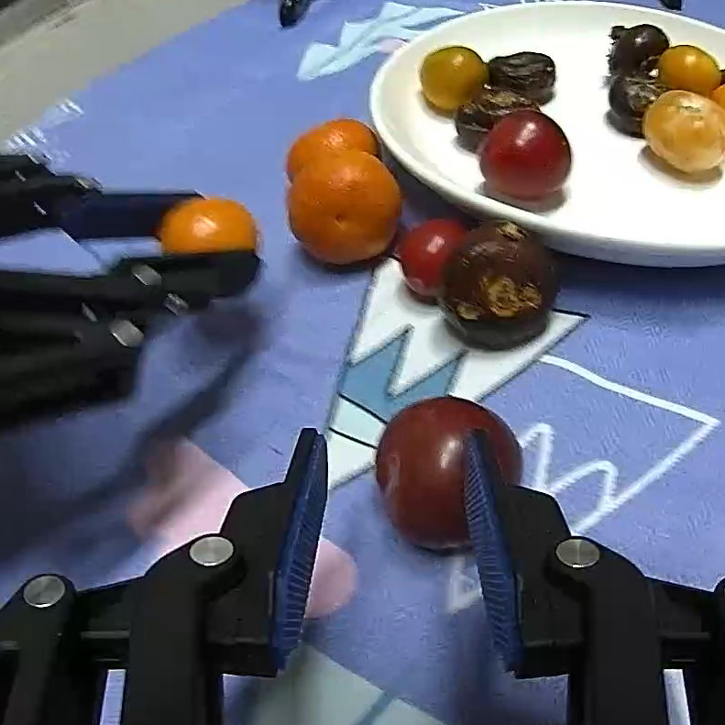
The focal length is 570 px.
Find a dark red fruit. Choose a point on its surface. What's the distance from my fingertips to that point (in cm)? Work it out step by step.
Where the fingertips would meet: pixel (402, 458), depth ≈ 12.9 cm
Dark red fruit: pixel (437, 473), depth ≈ 13.1 cm
Ahead = object depth − fingertip depth = 13.1 − 12.9 = 0.2 cm
Right of the fingertips ≈ 0.9 cm
Down from the fingertips ≈ 0.4 cm
Total distance = √(ahead² + right² + down²) = √(0.2² + 0.9² + 0.4²) = 1.0 cm
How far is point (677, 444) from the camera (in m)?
0.158
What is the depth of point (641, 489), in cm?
15.0
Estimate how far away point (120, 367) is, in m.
0.117
